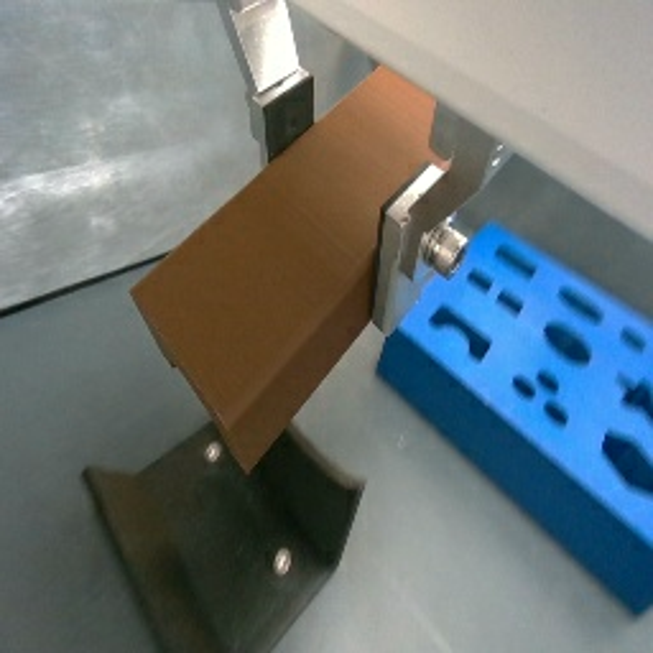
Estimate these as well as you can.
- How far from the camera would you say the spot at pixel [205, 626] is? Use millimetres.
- 214mm
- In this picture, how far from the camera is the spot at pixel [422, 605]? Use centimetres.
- 25.3cm
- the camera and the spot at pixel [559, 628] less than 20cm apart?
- Nope
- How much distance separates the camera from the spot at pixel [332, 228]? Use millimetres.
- 128mm
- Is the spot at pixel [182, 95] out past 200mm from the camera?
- Yep
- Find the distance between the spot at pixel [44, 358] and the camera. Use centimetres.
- 31.3cm
